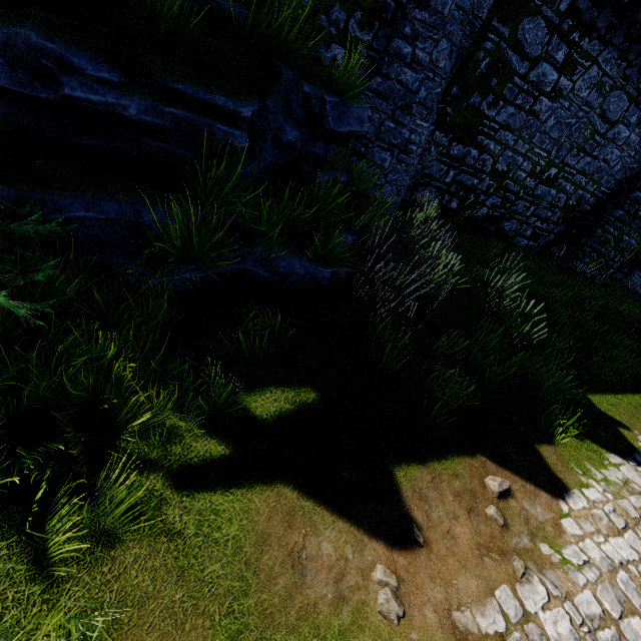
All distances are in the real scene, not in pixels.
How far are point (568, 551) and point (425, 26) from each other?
35.5 ft

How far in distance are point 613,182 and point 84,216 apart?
19366 mm

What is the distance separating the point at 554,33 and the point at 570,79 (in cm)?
177

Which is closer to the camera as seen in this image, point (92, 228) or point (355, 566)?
point (355, 566)

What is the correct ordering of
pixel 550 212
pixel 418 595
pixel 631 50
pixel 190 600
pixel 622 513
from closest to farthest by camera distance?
pixel 190 600 → pixel 418 595 → pixel 622 513 → pixel 631 50 → pixel 550 212

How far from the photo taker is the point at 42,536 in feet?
7.06

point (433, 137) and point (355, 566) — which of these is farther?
point (433, 137)

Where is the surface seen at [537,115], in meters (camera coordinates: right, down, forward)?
(7.42, -7.00, 10.96)

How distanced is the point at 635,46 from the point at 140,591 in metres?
17.1

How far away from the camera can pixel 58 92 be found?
323 cm

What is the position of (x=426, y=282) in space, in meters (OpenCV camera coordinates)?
(2.60, -0.92, 7.88)

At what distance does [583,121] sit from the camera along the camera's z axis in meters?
11.6

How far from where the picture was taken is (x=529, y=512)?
424 centimetres

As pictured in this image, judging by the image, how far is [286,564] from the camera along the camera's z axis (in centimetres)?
280

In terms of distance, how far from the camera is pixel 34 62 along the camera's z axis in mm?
3061

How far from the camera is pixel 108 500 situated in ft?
8.45

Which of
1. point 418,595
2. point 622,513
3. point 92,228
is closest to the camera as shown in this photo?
point 418,595

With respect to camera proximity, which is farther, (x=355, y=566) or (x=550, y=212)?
(x=550, y=212)

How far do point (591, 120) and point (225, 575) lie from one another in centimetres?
1672

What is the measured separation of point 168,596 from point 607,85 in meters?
16.9

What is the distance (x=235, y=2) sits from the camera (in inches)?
184

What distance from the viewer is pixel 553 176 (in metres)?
13.0

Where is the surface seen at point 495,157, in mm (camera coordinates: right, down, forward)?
(6399, -5959, 11734)
